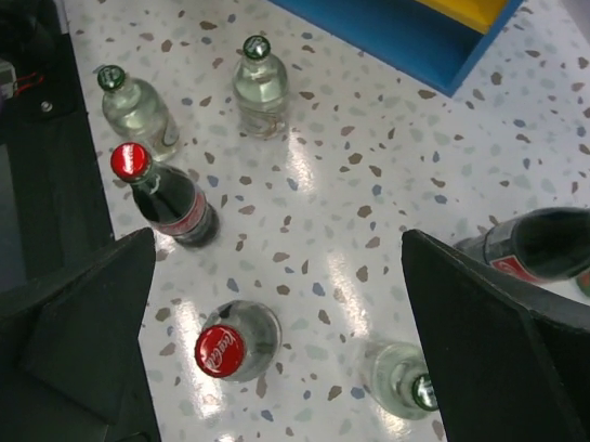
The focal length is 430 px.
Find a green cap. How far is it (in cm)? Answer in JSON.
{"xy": [110, 76], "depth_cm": 40.4}
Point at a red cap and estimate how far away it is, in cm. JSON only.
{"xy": [221, 349], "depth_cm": 22.5}
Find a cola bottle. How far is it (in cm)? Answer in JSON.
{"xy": [552, 244], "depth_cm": 31.8}
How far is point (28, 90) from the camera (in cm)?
58.4
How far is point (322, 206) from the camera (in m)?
0.540
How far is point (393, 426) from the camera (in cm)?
46.7
